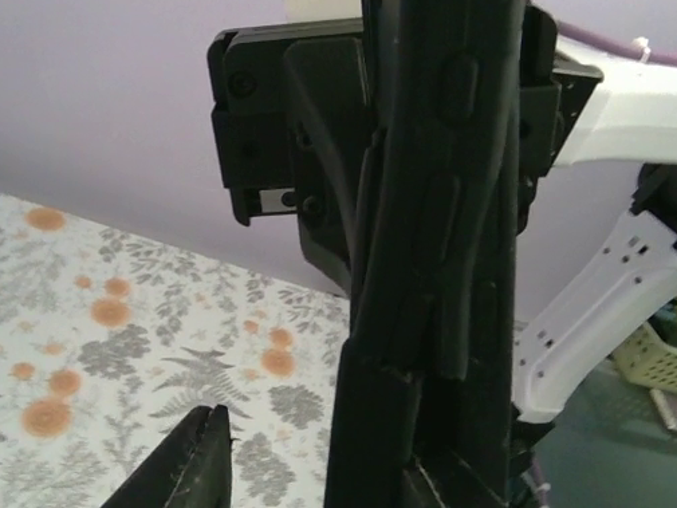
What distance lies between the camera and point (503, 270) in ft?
0.26

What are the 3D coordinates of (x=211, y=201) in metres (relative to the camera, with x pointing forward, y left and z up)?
(0.790, 0.177, 0.072)

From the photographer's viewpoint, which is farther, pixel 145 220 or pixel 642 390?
pixel 642 390

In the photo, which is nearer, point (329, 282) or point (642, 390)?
point (329, 282)

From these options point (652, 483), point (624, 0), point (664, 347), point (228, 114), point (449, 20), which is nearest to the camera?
point (449, 20)

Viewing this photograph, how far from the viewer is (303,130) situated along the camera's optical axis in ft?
0.49

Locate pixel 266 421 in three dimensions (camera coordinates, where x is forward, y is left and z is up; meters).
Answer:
(0.599, 0.075, -0.171)

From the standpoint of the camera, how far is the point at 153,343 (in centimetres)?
61.8

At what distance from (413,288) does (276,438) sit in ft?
1.80

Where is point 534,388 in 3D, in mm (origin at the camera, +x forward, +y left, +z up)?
(505, -163, -112)

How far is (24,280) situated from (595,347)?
1.859ft

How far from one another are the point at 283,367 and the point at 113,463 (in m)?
0.22

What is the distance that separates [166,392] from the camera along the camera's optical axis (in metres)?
0.58

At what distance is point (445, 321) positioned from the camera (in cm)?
7.7

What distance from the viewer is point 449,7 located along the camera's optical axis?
0.200 ft

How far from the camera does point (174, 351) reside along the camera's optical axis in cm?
62.0

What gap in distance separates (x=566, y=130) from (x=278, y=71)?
17.0cm

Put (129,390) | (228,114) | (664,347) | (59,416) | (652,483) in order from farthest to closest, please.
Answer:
(664,347) → (652,483) → (129,390) → (59,416) → (228,114)

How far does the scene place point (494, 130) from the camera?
0.07m

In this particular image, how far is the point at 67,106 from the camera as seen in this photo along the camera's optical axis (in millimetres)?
707

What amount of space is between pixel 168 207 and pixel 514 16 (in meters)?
0.78

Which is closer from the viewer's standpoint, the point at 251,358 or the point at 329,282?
the point at 251,358

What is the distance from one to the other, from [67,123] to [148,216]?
0.16 m
